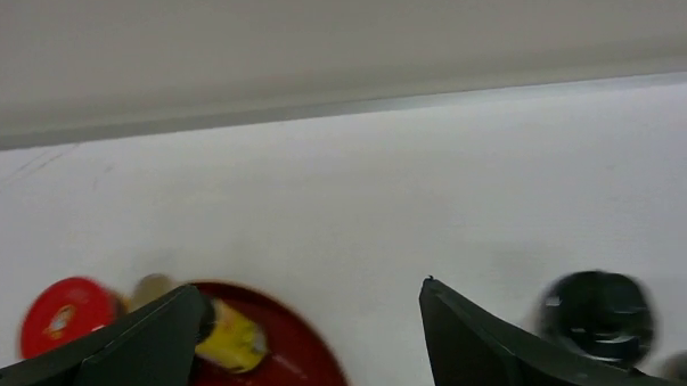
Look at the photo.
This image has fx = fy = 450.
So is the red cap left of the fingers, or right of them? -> left
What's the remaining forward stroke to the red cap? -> 6.7 cm
